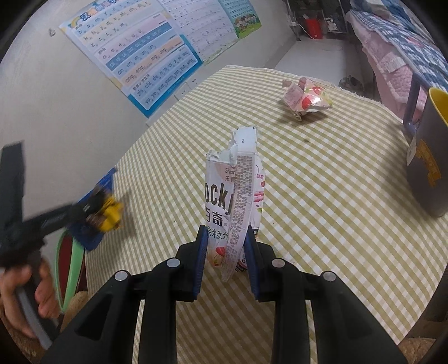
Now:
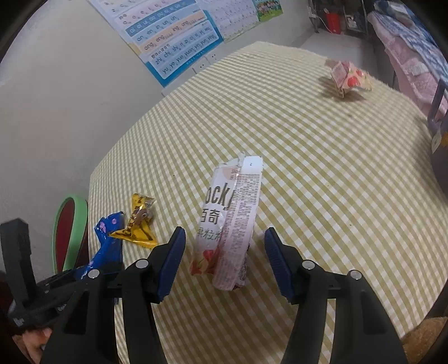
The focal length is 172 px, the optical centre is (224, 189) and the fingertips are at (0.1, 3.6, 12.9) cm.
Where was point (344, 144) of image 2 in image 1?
[301, 169]
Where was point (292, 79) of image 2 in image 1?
[252, 107]
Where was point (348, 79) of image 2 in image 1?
[302, 100]
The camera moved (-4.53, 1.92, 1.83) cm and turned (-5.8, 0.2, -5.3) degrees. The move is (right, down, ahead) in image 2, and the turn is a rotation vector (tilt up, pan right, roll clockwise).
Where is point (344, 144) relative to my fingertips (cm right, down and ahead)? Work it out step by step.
Same point in image 1: (301, 169)
Lens distortion: too large to triangulate
Estimated depth ≈ 13.7 cm
Right of the camera ≈ 12.0 cm
Down from the camera ≈ -4.5 cm
Offset = (right, down, depth) − fingertips = (12.0, -4.5, 13.7) − (0.1, 3.6, 12.9) = (11.9, -8.1, 0.8) cm
Between the fingers? no
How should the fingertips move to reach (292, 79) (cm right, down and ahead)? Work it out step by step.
Same point in image 1: (252, 107)
Lens distortion: too large to triangulate
Estimated depth ≈ 20.2 cm
Right of the camera ≈ 10.1 cm
Down from the camera ≈ -16.2 cm
Offset = (right, down, depth) − fingertips = (10.1, -16.2, 20.2) − (0.1, 3.6, 12.9) = (10.0, -19.8, 7.3) cm
Between the fingers? no
